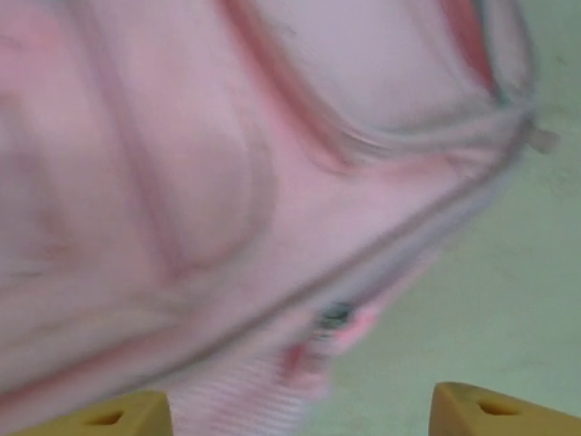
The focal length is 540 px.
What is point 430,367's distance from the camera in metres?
0.285

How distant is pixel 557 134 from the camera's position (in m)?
0.412

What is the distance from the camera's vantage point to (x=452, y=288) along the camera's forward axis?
311 mm

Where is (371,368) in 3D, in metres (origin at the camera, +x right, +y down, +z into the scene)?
(0.041, 0.076, 0.269)

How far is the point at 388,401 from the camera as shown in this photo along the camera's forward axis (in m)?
0.267

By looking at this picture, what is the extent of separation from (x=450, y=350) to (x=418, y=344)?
2.3cm

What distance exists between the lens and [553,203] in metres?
0.382

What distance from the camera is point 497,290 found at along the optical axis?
0.327 metres

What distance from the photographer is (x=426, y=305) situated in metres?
0.297

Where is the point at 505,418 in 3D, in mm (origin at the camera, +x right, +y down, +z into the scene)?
(31, 29, 76)

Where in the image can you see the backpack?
[134, 124]

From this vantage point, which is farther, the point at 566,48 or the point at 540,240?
the point at 566,48

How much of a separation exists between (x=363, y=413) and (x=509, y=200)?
0.607ft

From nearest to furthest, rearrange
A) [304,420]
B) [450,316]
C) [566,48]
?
1. [304,420]
2. [450,316]
3. [566,48]

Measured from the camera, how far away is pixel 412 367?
28.0cm

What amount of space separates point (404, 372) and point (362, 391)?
0.029 m

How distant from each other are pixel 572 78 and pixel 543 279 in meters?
0.203

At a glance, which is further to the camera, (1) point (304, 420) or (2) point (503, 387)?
(2) point (503, 387)
